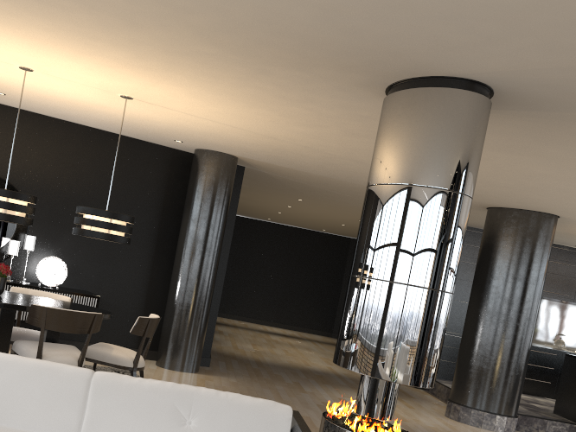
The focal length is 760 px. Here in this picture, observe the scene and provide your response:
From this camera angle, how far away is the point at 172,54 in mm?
5322

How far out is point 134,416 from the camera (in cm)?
342

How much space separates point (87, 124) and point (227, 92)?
3.65 meters

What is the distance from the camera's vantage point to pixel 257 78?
5.55 m

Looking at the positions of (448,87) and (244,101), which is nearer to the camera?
(448,87)

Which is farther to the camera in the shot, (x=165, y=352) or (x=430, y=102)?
(x=165, y=352)

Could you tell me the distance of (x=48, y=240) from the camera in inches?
359

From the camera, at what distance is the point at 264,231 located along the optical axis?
20345 mm

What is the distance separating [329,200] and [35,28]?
772cm

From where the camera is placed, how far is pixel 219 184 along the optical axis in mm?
9408

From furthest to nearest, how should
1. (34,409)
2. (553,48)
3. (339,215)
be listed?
(339,215) → (553,48) → (34,409)

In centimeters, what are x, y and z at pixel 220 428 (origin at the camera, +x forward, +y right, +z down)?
(347, -31, 99)

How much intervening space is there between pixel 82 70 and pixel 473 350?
5.85 m

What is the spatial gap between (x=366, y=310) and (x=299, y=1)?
1.88 m

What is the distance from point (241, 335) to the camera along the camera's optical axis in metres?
15.8

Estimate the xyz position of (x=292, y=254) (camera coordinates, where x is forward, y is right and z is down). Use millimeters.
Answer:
(20396, 126, 1029)

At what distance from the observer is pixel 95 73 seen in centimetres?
635

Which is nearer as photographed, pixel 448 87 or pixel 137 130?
pixel 448 87

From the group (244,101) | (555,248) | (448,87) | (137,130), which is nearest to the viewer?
(448,87)

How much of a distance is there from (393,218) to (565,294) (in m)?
8.86

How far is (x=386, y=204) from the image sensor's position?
4.79 meters

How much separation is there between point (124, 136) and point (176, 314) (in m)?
2.29

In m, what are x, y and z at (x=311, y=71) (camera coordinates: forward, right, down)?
(5.11, 0.15, -0.93)
